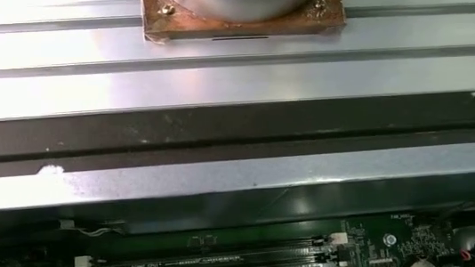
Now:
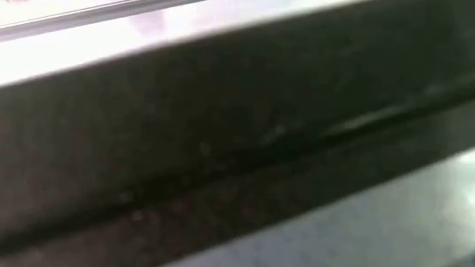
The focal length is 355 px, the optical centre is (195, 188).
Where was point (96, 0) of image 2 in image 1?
[226, 51]
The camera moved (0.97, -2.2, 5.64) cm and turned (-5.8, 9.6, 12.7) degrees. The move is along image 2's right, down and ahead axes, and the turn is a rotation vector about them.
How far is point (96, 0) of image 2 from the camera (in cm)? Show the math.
In image 1: (226, 51)
Lens distortion: small
With the camera's turn undone = (226, 51) rotated by (5.8, -9.6, -12.7) degrees = (130, 10)
Shift in x = 130 − 96 = 34 px
Pixels from centre = 130 − 195 = -65 px
Depth = (focal length × move right − pixels from centre × move ahead) ÷ shift = (355 × 0.97 − (-65) × 5.64) ÷ 34 = (344.35 − (-366.6)) ÷ 34 = 710.95 ÷ 34 = 20.9 cm
